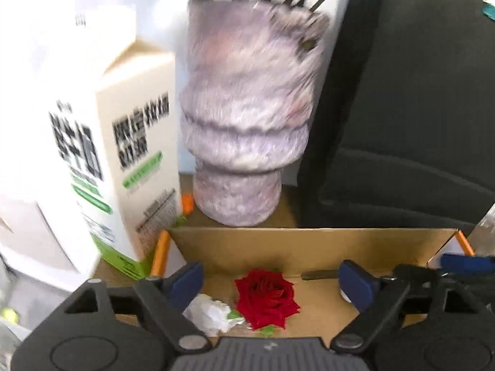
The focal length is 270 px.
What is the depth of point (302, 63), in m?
0.183
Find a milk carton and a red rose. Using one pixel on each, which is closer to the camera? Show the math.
Milk carton: at (109, 84), depth ≈ 11.0 cm
Red rose: at (266, 302), depth ≈ 21.5 cm
Comparison: 11.0 < 21.5
Closer to the camera: milk carton
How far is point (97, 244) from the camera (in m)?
0.218
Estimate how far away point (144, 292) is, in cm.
8.2
